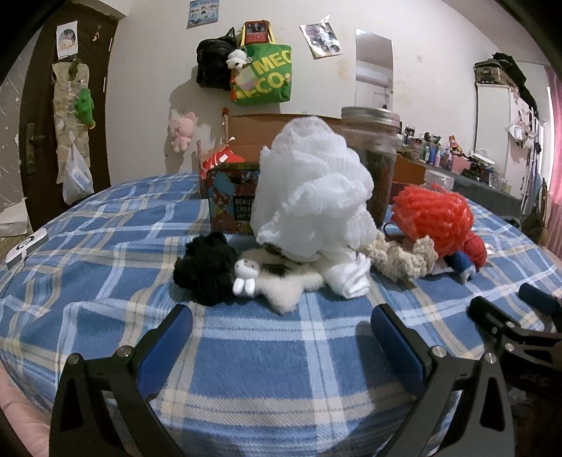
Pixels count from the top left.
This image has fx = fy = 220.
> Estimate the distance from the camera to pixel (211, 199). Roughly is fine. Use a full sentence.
Seen from the camera, pixel (211, 199) lies at a depth of 175 millimeters.
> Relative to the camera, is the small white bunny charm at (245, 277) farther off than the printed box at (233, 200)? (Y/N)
N.
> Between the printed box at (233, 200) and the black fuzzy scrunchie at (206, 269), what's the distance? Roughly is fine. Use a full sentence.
The distance from the printed box at (233, 200) to the black fuzzy scrunchie at (206, 269) is 82 millimeters.
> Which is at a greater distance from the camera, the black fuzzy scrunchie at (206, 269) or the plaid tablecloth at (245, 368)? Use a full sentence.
Of the black fuzzy scrunchie at (206, 269) and the plaid tablecloth at (245, 368), the one farther from the camera is the black fuzzy scrunchie.
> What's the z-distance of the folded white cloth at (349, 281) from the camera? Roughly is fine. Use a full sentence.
The range from the camera to the folded white cloth at (349, 281) is 125 millimeters.
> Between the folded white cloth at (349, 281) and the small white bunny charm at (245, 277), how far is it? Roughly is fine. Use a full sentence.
Measured in 3D, the distance from the small white bunny charm at (245, 277) to the folded white cloth at (349, 281) is 62 millimeters.
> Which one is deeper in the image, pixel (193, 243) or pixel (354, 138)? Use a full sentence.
Between pixel (354, 138) and pixel (193, 243), the more distant from the lens is pixel (354, 138).
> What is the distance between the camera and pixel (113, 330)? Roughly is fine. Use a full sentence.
The z-distance from the camera to pixel (113, 330) is 90 millimeters.
